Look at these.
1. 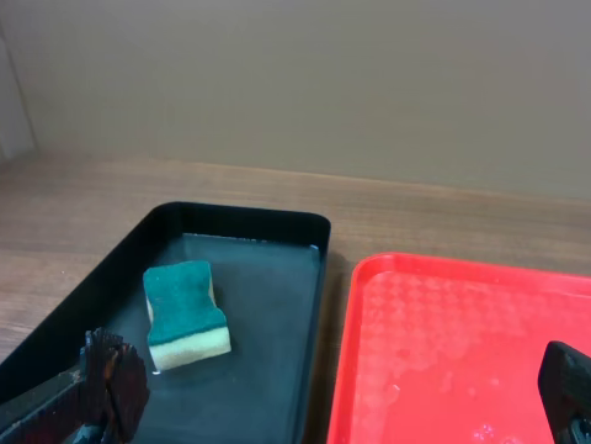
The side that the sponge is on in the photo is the left.
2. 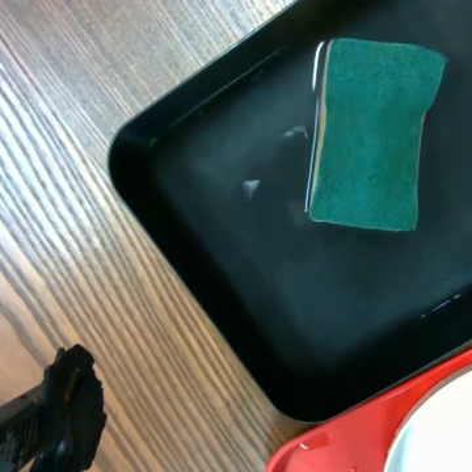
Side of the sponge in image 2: right.
